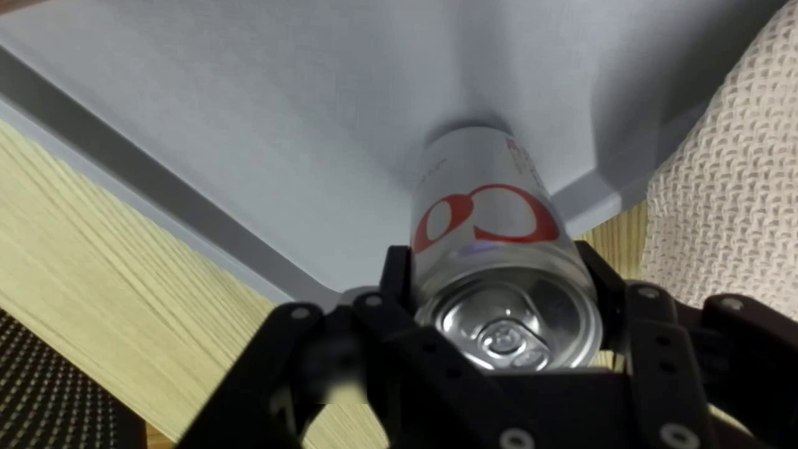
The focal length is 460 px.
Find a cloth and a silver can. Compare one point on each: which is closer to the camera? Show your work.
Cloth: at (721, 241), depth ≈ 17.0 cm
Silver can: at (505, 292), depth ≈ 13.0 cm
Comparison: 13.0 < 17.0
Closer to the camera: silver can
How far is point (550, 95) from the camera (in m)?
0.202
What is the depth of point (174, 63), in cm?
19.7
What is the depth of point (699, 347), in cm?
11.4
